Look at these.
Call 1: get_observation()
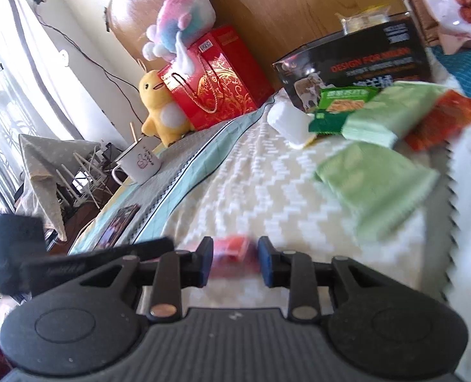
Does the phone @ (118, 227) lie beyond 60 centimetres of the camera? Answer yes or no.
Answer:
no
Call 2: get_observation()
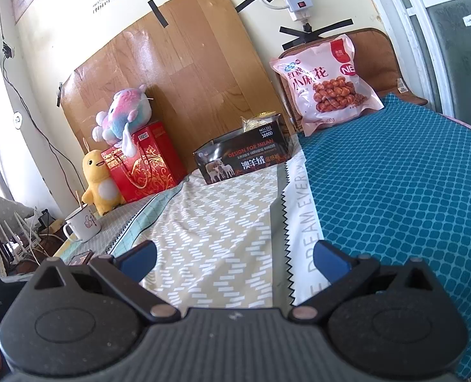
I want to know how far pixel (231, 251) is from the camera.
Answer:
26.9 centimetres
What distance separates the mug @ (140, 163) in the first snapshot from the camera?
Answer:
51.8 centimetres
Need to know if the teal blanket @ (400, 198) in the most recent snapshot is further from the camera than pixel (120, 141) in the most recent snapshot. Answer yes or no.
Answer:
no
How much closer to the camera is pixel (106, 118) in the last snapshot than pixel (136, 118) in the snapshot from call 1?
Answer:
20.1 centimetres
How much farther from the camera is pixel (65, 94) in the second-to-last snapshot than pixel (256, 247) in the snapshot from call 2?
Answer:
52.5 centimetres
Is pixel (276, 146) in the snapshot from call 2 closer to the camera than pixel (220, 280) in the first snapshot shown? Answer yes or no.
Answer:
no
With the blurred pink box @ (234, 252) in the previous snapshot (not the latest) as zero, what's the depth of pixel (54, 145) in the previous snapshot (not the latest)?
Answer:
52.9 centimetres
